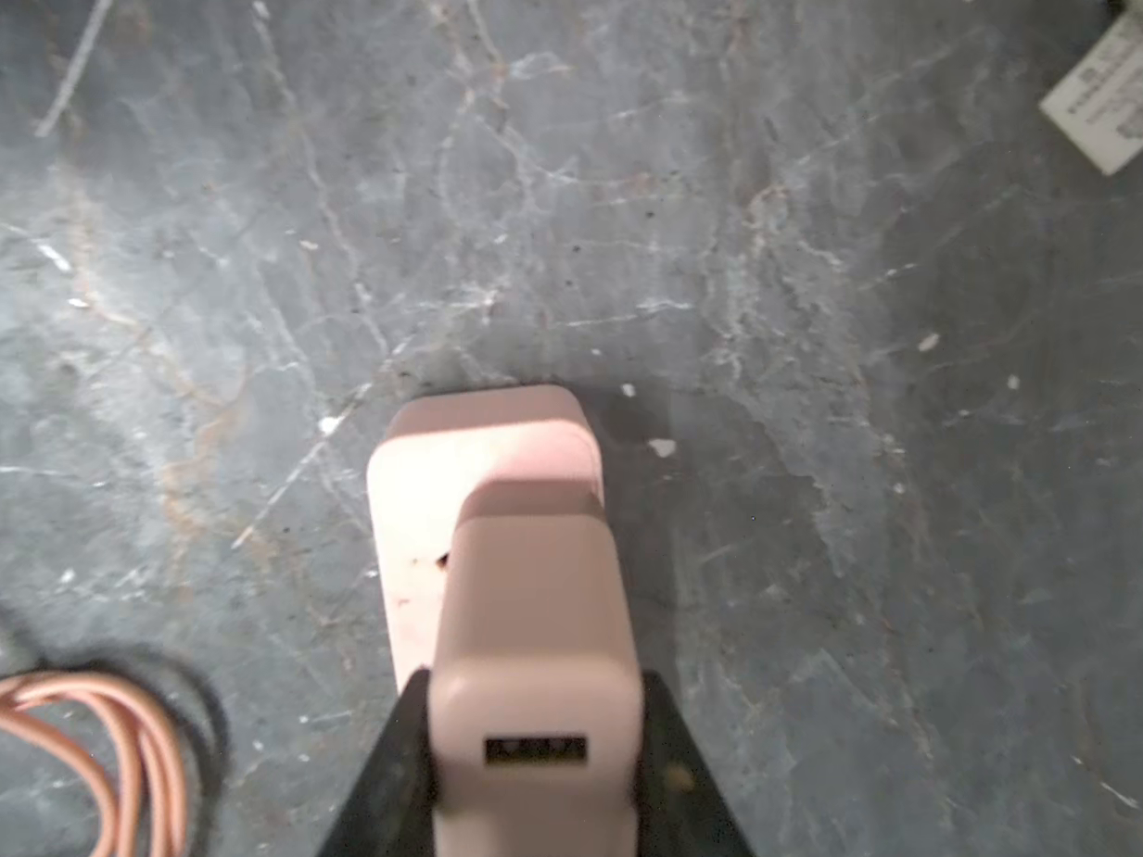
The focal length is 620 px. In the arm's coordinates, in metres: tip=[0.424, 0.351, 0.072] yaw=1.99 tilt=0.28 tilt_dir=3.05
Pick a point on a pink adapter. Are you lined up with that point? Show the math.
Pink adapter: pixel (535, 635)
Going straight down, the gripper lands at: (549, 699)
Offset right in the image ≈ -0.005 m
Offset up in the image ≈ 0.022 m
Image right, in the arm's axes = (cos(yaw), sin(yaw)) = (cos(1.99), sin(1.99)) = (-0.407, 0.913)
Image up, in the arm's axes = (-sin(yaw), cos(yaw)) = (-0.913, -0.407)
Move = offset right · image right + offset up · image up = -0.005 · (-0.407, 0.913) + 0.022 · (-0.913, -0.407) = (-0.018, -0.014) m
Goal = tip + move = (0.424, 0.351) + (-0.018, -0.014) = (0.406, 0.337) m
Length of the move = √((-0.018)² + (-0.014)²) = 0.023 m
Lined up (within 0.02 m)? 0.023 ≥ 0.02, so no
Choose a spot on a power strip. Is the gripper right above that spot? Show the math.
Power strip: pixel (488, 442)
Going straight down, the gripper lands at: (549, 699)
Offset right in the image ≈ -0.008 m
Offset up in the image ≈ 0.029 m
Image right, in the arm's axes = (cos(yaw), sin(yaw)) = (cos(1.99), sin(1.99)) = (-0.407, 0.913)
Image up, in the arm's axes = (-sin(yaw), cos(yaw)) = (-0.913, -0.407)
Move = offset right · image right + offset up · image up = -0.008 · (-0.407, 0.913) + 0.029 · (-0.913, -0.407) = (-0.023, -0.019) m
Goal = tip + move = (0.424, 0.351) + (-0.023, -0.019) = (0.401, 0.332) m
Length of the move = √((-0.023)² + (-0.019)²) = 0.030 m
Lined up (within 0.02 m)? 0.030 ≥ 0.02, so no
